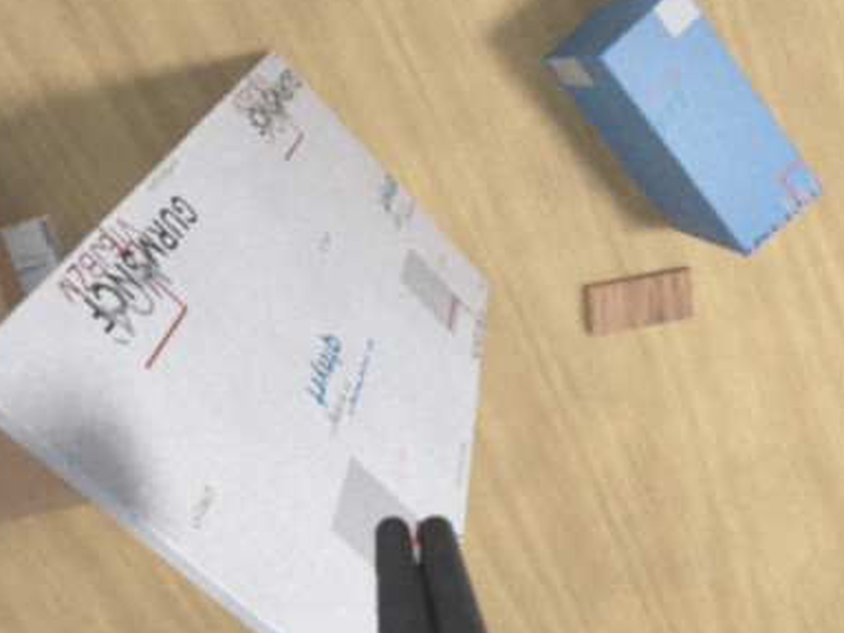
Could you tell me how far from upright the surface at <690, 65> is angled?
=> about 90 degrees
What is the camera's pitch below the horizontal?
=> about 71 degrees
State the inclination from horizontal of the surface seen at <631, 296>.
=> about 0 degrees
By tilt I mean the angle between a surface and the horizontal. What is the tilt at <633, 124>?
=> about 90 degrees
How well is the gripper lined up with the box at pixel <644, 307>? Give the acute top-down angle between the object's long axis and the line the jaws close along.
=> about 7 degrees
